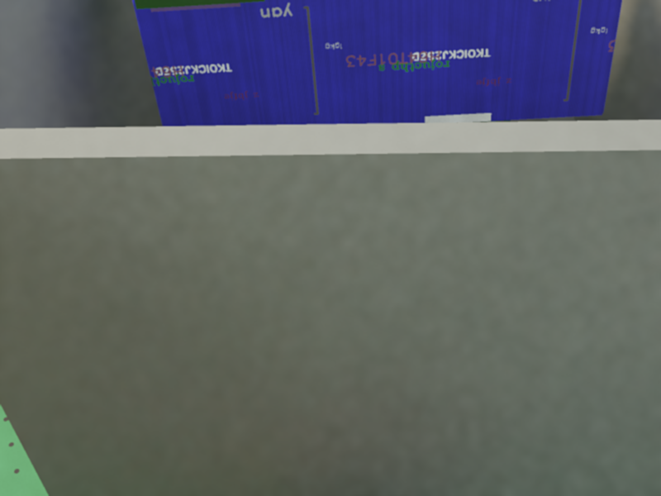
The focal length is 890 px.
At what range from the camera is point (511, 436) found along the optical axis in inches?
13.93

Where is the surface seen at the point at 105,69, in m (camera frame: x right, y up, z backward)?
(-0.113, 0.089, -0.444)

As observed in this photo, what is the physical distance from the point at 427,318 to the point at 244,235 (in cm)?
7.2

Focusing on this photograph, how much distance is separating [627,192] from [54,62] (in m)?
0.236

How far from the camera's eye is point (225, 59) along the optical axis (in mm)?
351

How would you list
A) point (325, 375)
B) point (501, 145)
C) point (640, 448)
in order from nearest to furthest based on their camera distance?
point (501, 145)
point (325, 375)
point (640, 448)

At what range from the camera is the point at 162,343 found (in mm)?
310

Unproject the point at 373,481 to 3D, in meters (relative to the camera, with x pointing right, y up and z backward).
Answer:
(0.018, -0.100, -0.381)

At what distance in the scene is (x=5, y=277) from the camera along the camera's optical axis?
0.284 m

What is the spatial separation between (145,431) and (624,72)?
32.0 centimetres

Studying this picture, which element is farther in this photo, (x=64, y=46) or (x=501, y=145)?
(x=64, y=46)

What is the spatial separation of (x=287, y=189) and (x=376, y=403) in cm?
11.5

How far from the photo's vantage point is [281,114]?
1.210ft

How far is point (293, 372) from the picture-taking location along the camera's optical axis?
1.057 ft

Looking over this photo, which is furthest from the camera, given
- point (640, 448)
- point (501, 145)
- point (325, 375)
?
point (640, 448)

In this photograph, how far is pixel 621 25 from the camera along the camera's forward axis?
0.491 meters

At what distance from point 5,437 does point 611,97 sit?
0.377 metres

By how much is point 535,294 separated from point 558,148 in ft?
0.202

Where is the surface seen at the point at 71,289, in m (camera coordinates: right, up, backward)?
(-0.084, -0.014, -0.288)

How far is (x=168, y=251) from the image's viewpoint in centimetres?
27.5

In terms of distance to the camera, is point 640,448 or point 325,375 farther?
point 640,448

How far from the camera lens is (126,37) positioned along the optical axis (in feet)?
1.600
